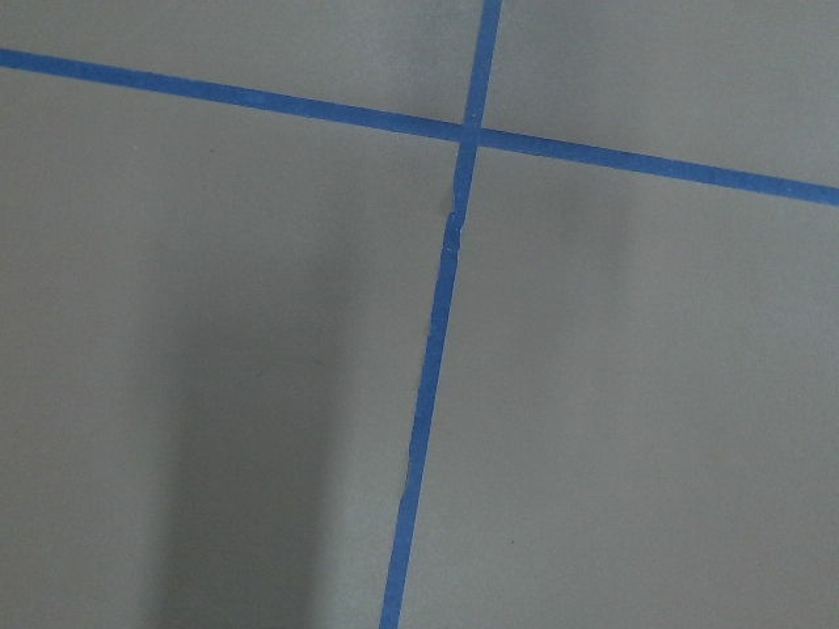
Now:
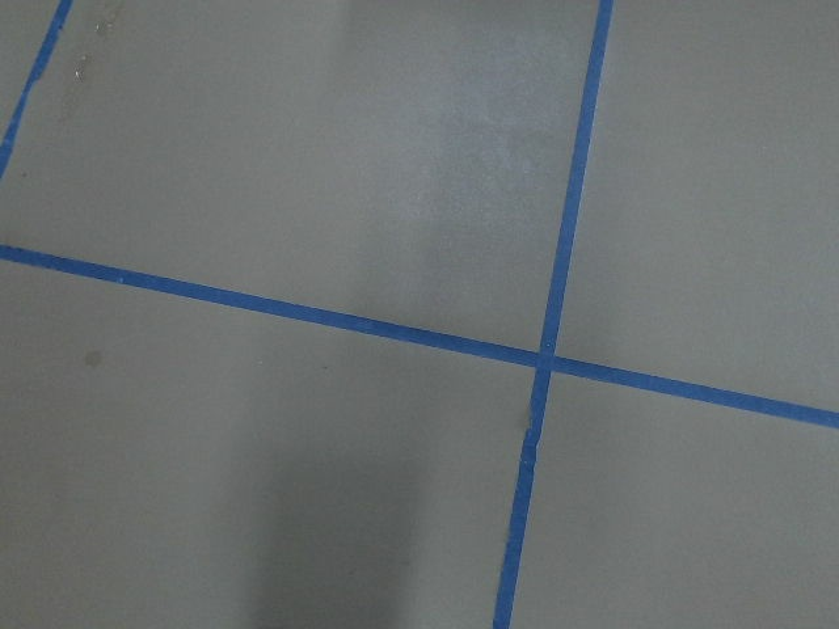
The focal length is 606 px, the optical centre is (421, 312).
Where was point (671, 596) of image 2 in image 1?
[605, 383]
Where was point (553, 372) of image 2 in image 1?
[479, 147]
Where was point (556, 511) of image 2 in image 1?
[482, 301]
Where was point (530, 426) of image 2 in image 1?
[452, 209]
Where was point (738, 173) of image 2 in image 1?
out of view
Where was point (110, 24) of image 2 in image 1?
out of view
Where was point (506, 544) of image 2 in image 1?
[427, 337]
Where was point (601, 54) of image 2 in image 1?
out of view
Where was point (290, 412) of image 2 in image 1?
[174, 204]
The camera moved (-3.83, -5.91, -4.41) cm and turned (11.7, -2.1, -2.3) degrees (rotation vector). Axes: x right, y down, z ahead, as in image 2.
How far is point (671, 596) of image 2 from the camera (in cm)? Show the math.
Match in image 1: (605, 383)
Lens distortion: small
Without the rotation = (605, 383) rotated by (-11.7, 2.1, 2.3) degrees = (633, 524)
Parallax in y = 524 - 596 = -72 px
Pixels from centre = 524 - 312 = 212 px
Depth = (focal length · move down - pixels from centre · move ahead) / parallax = (606 · (-5.91) - 212 · (-4.41)) / (-72) = (-3581.46 - (-934.92)) / (-72) = -2646.54 / (-72) = 36.8 cm
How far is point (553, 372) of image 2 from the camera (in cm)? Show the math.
Match in image 1: (479, 147)
Lens distortion: small
Without the rotation = (479, 147) rotated by (-11.7, 2.1, 2.3) degrees = (503, 277)
Parallax in y = 277 - 372 = -95 px
Pixels from centre = 277 - 312 = -35 px
Depth = (focal length · move down - pixels from centre · move ahead) / parallax = (606 · (-5.91) - (-35) · (-4.41)) / (-95) = (-3581.46 - 154.35) / (-95) = -3735.81 / (-95) = 39.3 cm
